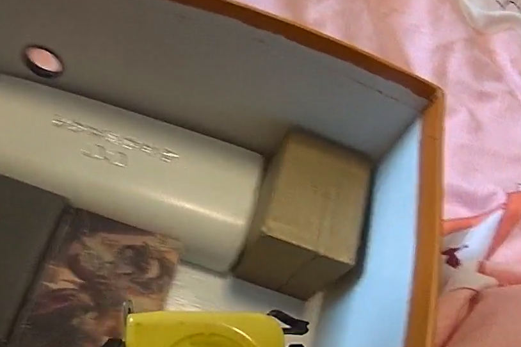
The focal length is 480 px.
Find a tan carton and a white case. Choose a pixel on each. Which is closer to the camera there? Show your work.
Tan carton: pixel (311, 211), depth ≈ 20.2 cm
White case: pixel (112, 161), depth ≈ 22.7 cm
Depths: 20.2 < 22.7
Answer: tan carton
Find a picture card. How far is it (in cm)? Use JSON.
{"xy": [99, 282], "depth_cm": 20.8}
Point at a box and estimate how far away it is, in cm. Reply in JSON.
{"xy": [201, 0], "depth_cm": 17.1}
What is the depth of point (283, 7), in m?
0.279
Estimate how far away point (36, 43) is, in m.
0.214
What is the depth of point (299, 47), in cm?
17.8
